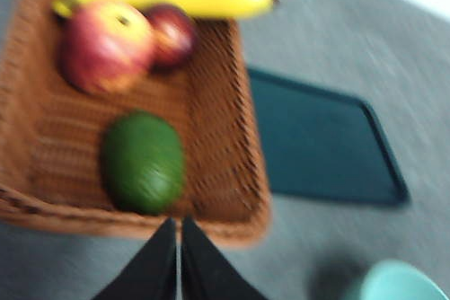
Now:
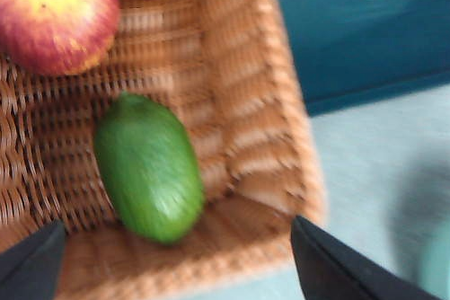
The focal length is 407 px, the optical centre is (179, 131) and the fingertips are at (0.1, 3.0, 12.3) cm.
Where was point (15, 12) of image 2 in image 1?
[96, 25]
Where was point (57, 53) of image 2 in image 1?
[109, 58]
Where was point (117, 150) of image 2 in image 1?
[132, 129]
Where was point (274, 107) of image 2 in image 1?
[240, 149]
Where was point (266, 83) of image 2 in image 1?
[236, 134]
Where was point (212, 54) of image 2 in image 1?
[196, 121]
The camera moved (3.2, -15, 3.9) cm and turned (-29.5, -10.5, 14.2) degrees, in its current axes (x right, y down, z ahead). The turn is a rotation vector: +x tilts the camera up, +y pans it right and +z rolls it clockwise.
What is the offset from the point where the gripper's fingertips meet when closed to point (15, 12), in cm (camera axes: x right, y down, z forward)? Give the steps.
Same point in image 1: (96, 25)
Lens distortion: small
With the camera's turn undone = (96, 25) rotated by (29.5, 10.5, -14.2) degrees = (98, -227)
Shift in y = -227 − 12 = -239 px
Pixels from centre = -227 − 131 = -358 px
Depth = (focal length × move down − pixels from centre × move ahead) ÷ shift = (407 × (-15) − (-358) × 3.9) ÷ (-239) = (-6105 − (-1396.2)) ÷ (-239) = -4708.8 ÷ (-239) = 19.7 cm
Right of the camera = (x − centre x) × depth ÷ focal length = (15 − 179) × 19.7 ÷ 407 = -7.9 cm
Down from the camera = (y − centre y) × depth ÷ focal length = (12 − 131) × 19.7 ÷ 407 = -5.8 cm
From the fingertips = (right, down, depth) − fingertips = (-7.9, -5.8, 19.7) − (0.1, 3.0, 12.3) = (-8.0, -8.8, 7.4) cm
Would closing now pinch that exact spot? no
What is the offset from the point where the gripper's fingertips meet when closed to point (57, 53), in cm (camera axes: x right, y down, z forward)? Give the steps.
Same point in image 1: (109, 58)
Lens distortion: small
With the camera's turn undone = (109, 58) rotated by (29.5, 10.5, -14.2) degrees = (127, -182)
Shift in y = -182 − 53 = -235 px
Pixels from centre = -182 − 131 = -313 px
Depth = (focal length × move down − pixels from centre × move ahead) ÷ shift = (407 × (-15) − (-313) × 3.9) ÷ (-235) = (-6105 − (-1220.7)) ÷ (-235) = -4884.3 ÷ (-235) = 20.8 cm
Right of the camera = (x − centre x) × depth ÷ focal length = (57 − 179) × 20.8 ÷ 407 = -6.2 cm
Down from the camera = (y − centre y) × depth ÷ focal length = (53 − 131) × 20.8 ÷ 407 = -4.0 cm
From the fingertips = (right, down, depth) − fingertips = (-6.2, -4.0, 20.8) − (0.1, 3.0, 12.3) = (-6.3, -7.0, 8.5) cm
Would closing now pinch that exact spot? no
